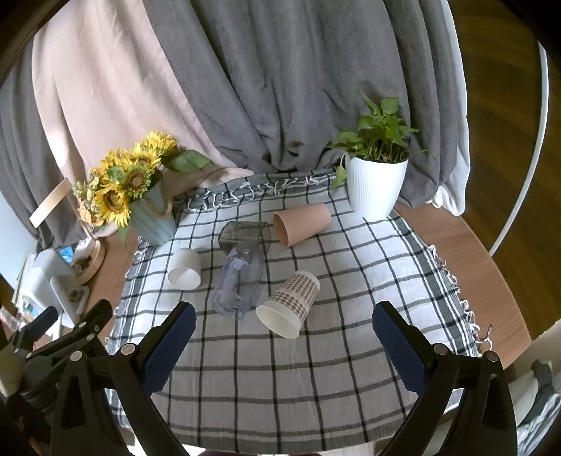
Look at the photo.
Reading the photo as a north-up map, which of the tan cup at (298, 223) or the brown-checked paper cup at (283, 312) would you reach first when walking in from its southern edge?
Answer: The brown-checked paper cup
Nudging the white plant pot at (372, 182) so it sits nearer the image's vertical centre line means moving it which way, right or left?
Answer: Left
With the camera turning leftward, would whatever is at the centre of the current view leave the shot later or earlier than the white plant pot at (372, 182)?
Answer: Later
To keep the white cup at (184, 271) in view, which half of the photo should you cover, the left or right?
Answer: Right
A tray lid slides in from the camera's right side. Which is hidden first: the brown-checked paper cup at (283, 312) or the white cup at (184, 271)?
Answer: The brown-checked paper cup
